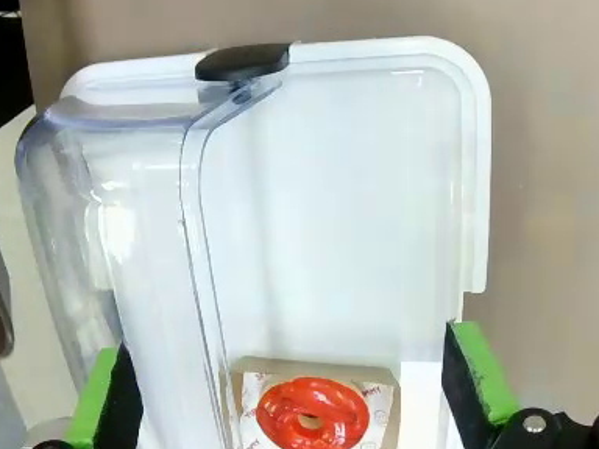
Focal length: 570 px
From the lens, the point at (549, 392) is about 450 millimeters away.
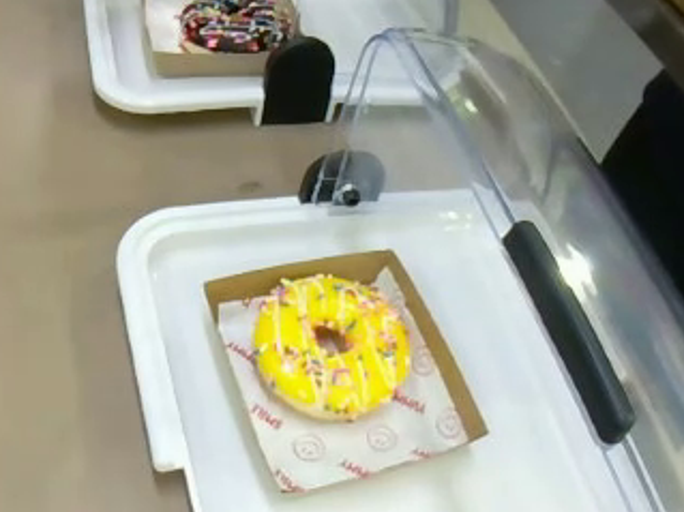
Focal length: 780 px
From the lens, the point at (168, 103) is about 566 millimeters away.
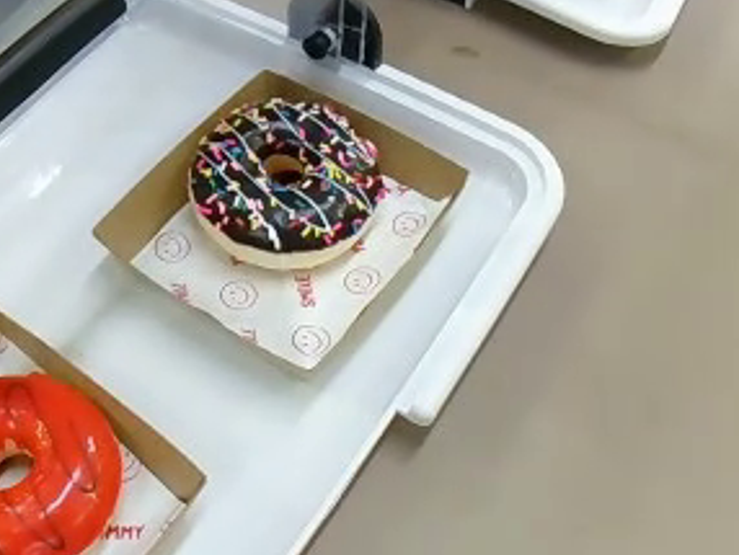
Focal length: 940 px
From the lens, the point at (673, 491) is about 420 millimeters away.
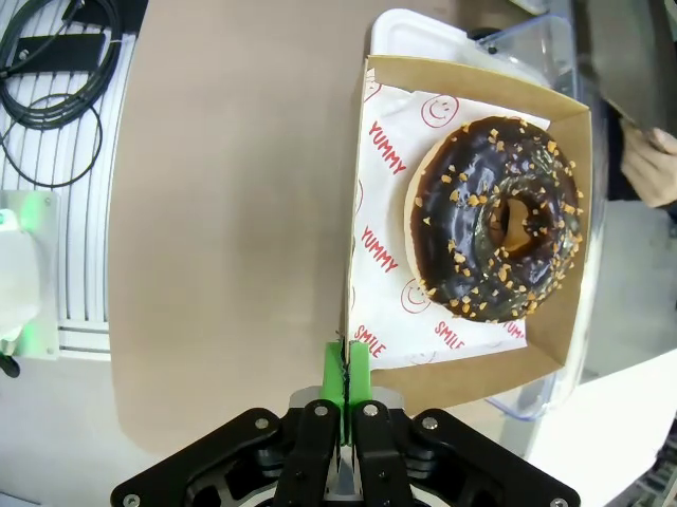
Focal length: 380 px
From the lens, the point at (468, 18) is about 440 millimeters away.
